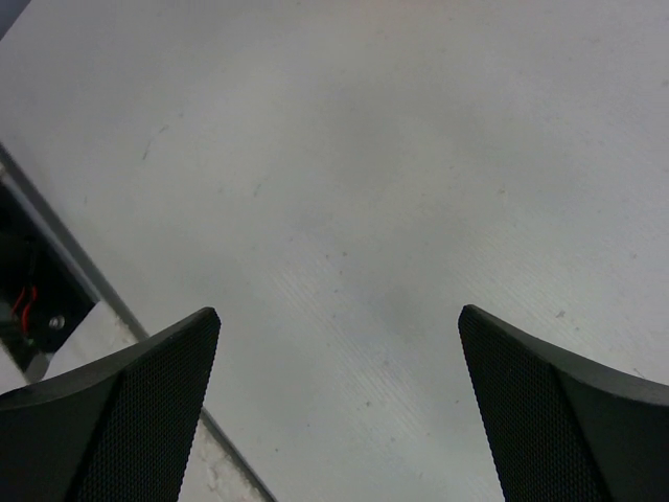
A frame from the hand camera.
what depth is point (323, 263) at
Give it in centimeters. about 35cm
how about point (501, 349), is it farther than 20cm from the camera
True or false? false
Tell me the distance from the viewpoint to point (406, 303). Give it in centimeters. about 33cm
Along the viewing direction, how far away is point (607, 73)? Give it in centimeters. about 31cm
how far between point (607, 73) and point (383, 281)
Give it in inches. about 9in
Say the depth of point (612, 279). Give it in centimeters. about 29cm
